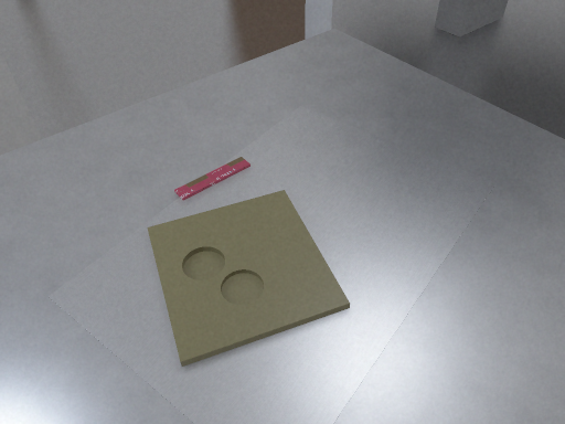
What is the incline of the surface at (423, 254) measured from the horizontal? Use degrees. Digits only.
0
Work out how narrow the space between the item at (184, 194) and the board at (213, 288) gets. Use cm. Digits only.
4.4
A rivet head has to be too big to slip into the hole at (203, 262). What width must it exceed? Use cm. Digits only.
5.4
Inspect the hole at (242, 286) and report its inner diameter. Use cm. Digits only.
5.2
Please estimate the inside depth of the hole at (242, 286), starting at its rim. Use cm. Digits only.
0.7
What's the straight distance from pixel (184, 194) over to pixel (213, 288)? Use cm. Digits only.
18.2
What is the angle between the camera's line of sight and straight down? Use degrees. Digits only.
45
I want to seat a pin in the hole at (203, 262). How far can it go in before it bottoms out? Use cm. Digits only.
0.9
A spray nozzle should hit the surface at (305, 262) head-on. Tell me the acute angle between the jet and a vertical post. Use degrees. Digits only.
0
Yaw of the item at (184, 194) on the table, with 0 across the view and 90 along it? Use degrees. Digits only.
39
